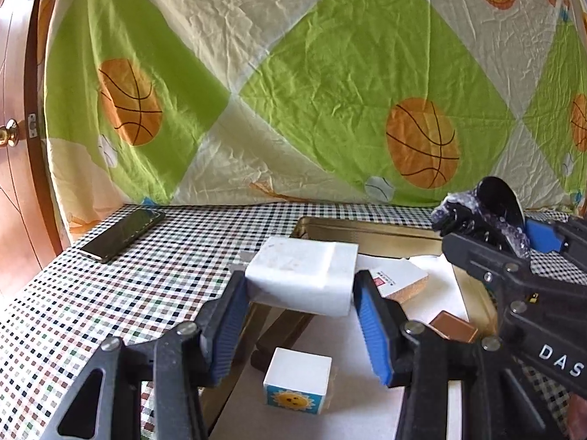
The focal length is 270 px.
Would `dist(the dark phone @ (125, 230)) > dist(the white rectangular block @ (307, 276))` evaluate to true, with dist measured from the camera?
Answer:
yes
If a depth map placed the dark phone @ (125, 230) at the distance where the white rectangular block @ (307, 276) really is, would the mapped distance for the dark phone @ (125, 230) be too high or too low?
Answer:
too low
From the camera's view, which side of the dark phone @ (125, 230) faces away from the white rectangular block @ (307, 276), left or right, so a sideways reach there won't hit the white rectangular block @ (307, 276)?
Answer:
left
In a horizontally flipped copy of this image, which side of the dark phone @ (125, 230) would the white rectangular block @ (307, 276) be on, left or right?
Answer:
left
